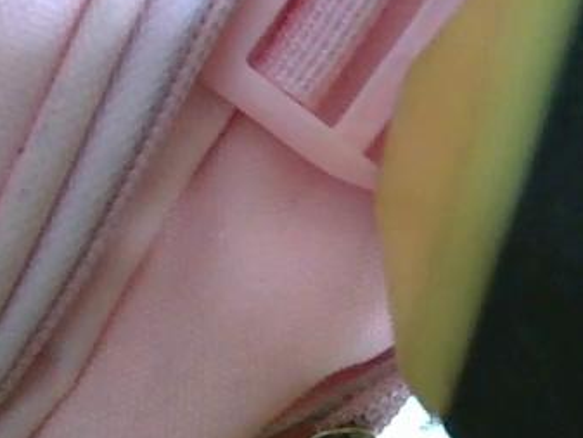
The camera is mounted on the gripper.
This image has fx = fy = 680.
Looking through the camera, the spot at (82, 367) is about 8.6 cm away.
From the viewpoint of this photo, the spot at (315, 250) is 8.7 cm away.
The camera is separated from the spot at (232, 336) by 8.4 cm.
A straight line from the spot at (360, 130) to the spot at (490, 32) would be 4.0 cm long.
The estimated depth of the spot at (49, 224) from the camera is 8.1 cm.
